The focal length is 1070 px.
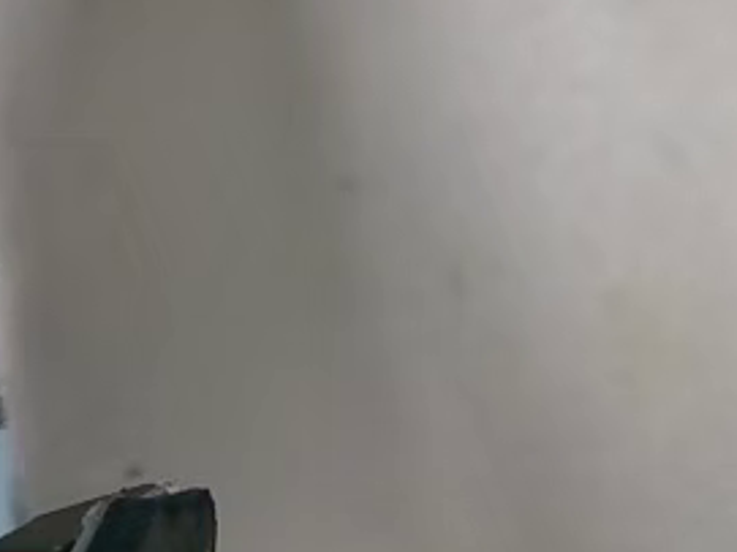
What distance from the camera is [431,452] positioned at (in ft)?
0.561

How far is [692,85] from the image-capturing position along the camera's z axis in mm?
163

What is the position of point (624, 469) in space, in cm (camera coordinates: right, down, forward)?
(3.8, 2.8, 15.2)

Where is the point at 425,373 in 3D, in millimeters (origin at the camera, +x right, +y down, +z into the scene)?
(10, 16, 176)

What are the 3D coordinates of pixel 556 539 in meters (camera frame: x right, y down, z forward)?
(0.028, 0.040, 0.155)

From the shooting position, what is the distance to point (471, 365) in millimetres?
172

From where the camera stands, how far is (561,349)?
164 mm

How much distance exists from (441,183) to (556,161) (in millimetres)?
21

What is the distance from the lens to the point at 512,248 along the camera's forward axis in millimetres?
174

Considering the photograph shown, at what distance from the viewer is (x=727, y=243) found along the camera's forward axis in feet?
0.502

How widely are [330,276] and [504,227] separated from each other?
0.113 feet

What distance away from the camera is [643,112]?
0.167 meters

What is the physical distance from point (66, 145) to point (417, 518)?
12.2 centimetres

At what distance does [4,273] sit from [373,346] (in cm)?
10.1

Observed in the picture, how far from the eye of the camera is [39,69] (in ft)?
0.830

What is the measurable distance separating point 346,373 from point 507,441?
34 mm

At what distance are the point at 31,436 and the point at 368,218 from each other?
3.51 inches

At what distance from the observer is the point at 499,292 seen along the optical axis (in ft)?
0.566
